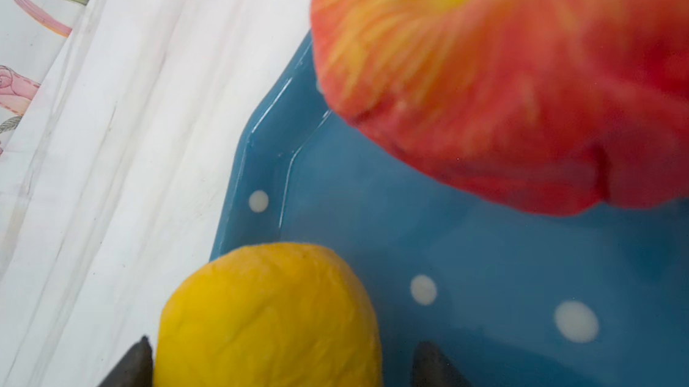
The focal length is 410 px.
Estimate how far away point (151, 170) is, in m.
0.223
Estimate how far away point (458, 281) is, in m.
0.100
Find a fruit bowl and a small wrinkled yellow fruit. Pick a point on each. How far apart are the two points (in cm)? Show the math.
Fruit bowl: at (663, 340), depth: about 7.6 cm
Small wrinkled yellow fruit: at (267, 350), depth: about 7.4 cm
Gap across the image: about 7.3 cm
Depth gap = 7.6 - 7.4 = 0.2 cm
Straight-line distance = sqrt(gap across the image^2 + depth gap^2) = sqrt(7.3^2 + 0.2^2) = 7.3 cm
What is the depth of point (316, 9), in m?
0.062
